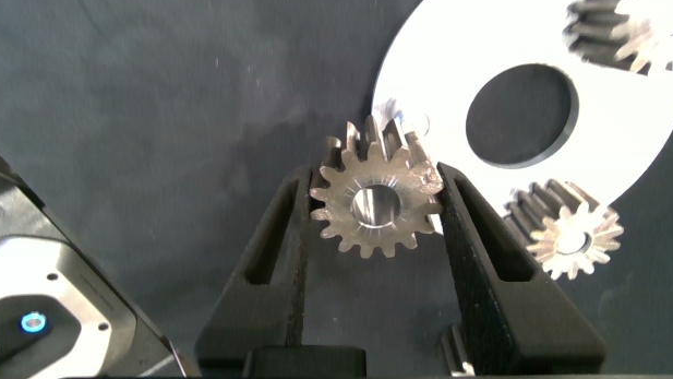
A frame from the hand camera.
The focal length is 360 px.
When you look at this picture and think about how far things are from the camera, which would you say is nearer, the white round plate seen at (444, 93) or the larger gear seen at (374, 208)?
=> Between the larger gear seen at (374, 208) and the white round plate seen at (444, 93), the nearer to the camera turns out to be the larger gear.
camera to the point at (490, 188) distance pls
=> The point at (490, 188) has a depth from the camera of 0.178 m.
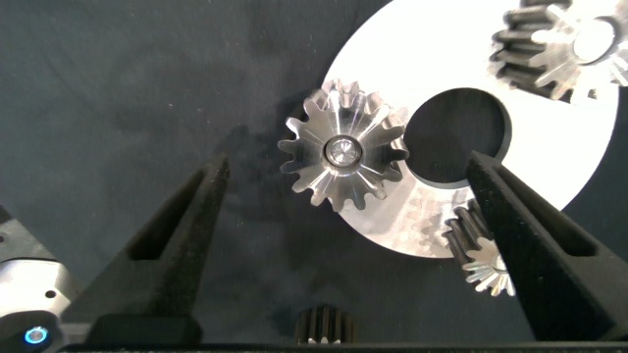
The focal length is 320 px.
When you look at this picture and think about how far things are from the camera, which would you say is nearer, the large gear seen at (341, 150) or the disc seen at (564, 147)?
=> Between the disc seen at (564, 147) and the large gear seen at (341, 150), the nearer to the camera turns out to be the large gear.
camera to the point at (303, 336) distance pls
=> The point at (303, 336) has a depth from the camera of 0.198 m.
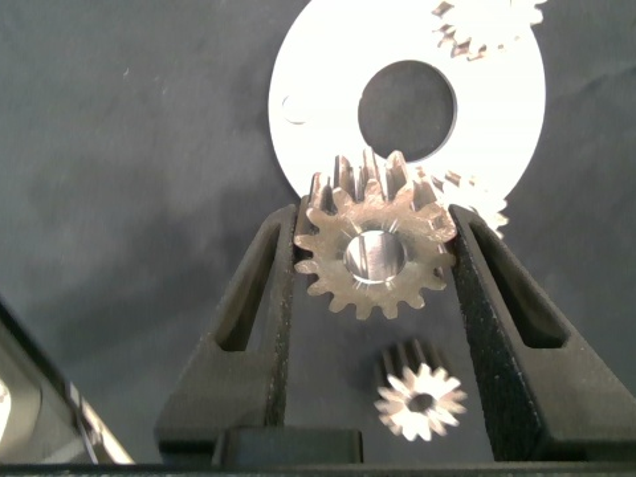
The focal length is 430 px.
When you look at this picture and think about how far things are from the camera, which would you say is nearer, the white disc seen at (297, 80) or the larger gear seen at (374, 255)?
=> Between the larger gear seen at (374, 255) and the white disc seen at (297, 80), the nearer to the camera turns out to be the larger gear.
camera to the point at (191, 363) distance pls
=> The point at (191, 363) has a depth from the camera of 0.073 m.
